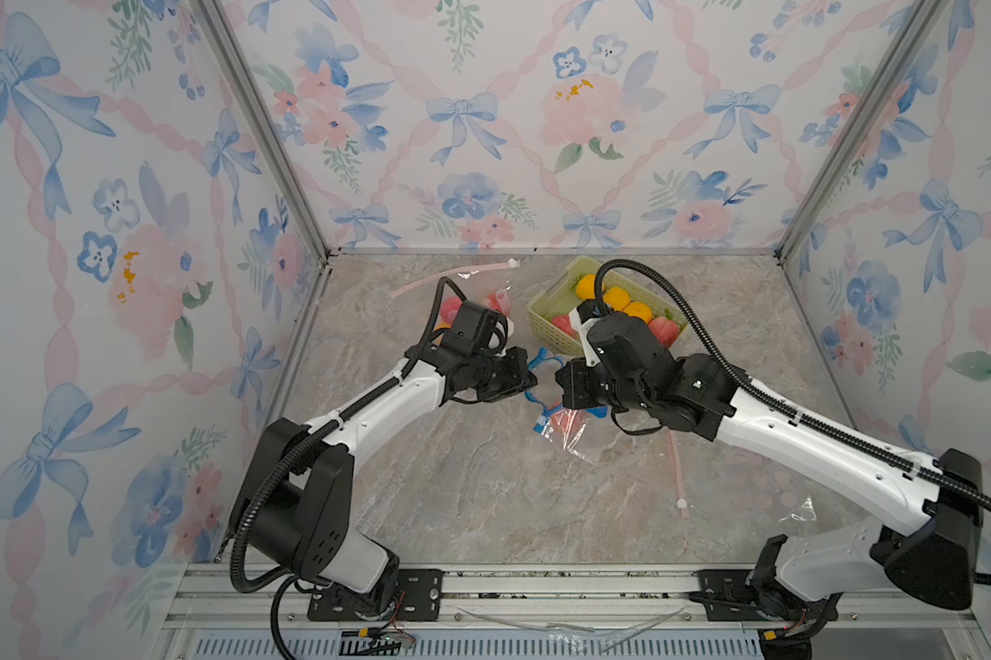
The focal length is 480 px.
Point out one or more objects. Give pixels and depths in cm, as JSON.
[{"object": "blue zipper clear bag", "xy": [571, 430], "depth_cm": 76.0}, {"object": "yellow peach", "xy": [638, 310], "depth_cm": 104.1}, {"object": "pink peach green leaf", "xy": [569, 420], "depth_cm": 75.6}, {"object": "pink peach", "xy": [560, 323], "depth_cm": 100.7}, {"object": "pink peach", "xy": [452, 305], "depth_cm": 97.0}, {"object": "pink peach", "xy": [667, 332], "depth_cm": 100.1}]
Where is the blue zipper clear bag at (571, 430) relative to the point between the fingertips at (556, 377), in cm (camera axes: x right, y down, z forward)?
2.5, 8.4, 1.2
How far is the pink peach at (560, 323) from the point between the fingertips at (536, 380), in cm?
18.3
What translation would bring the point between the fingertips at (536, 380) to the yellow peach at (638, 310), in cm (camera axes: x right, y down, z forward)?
22.4, -12.2, 18.1
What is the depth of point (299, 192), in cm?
110.2
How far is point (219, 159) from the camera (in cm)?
86.3
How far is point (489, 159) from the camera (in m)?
1.06
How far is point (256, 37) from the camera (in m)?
0.86
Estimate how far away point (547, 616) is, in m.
0.74
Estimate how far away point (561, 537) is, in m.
0.81
